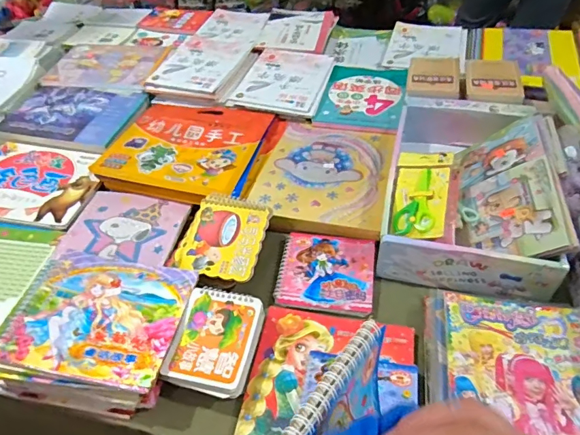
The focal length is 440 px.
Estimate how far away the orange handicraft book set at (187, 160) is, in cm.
90.4
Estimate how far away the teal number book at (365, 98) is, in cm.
102.2
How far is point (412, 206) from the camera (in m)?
0.705
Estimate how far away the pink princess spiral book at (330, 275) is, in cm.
70.6
